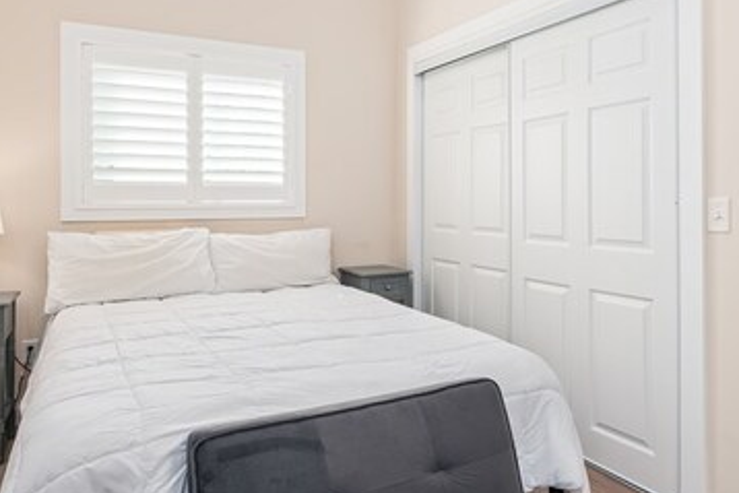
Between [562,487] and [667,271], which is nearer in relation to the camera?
[562,487]

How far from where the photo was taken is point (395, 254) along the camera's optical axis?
4171 mm

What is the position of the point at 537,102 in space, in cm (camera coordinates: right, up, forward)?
(85, 75, 287)

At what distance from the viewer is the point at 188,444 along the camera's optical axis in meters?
1.37

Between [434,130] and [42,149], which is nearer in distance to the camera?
[42,149]

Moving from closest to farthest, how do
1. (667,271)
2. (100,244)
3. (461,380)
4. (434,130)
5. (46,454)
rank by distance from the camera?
(46,454), (461,380), (667,271), (100,244), (434,130)

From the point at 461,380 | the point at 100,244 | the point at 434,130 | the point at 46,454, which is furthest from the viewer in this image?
the point at 434,130

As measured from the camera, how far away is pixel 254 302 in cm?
295

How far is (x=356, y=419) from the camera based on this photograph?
152 centimetres

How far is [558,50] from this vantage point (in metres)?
2.72

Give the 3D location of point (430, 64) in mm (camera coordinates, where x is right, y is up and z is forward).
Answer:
(398, 1209, 3678)

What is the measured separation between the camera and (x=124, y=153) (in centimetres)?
329

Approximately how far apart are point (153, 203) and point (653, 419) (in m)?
2.79

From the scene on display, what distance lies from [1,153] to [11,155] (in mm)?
49

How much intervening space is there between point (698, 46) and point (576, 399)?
165 centimetres

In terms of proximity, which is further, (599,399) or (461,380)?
(599,399)

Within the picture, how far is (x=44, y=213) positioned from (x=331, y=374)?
223cm

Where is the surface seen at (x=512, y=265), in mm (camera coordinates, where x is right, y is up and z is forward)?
(770, -84, 3137)

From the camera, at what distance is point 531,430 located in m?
1.90

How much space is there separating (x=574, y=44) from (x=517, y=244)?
1.06 m

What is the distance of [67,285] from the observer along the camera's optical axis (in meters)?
2.93

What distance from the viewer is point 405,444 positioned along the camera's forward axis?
154 cm

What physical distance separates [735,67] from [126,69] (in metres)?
3.03
